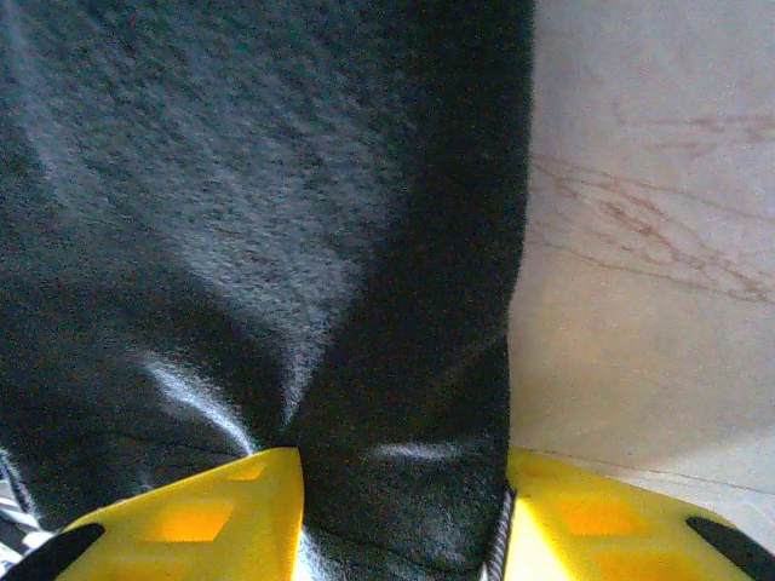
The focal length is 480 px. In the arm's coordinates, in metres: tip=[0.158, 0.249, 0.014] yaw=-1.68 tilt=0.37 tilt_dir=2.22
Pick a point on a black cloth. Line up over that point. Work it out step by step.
Black cloth: pixel (264, 199)
Going straight down, the gripper lands at: (389, 471)
Error right in the image ≈ -0.018 m
Error up in the image ≈ 0.054 m
Image right, in the arm's axes = (cos(yaw), sin(yaw)) = (cos(-1.68), sin(-1.68)) = (-0.109, -0.994)
Image up, in the arm's axes = (-sin(yaw), cos(yaw)) = (0.994, -0.109)
Move = error right × image right + error up × image up = -0.018 × (-0.109, -0.994) + 0.054 × (0.994, -0.109) = (0.056, 0.012) m
New position = tip + move = (0.158, 0.249) + (0.056, 0.012) = (0.214, 0.261) m
Distance to move = √(0.056² + 0.012²) = 0.057 m
Lined up before moving (within 0.02 m)? 0.057 ≥ 0.02, so no
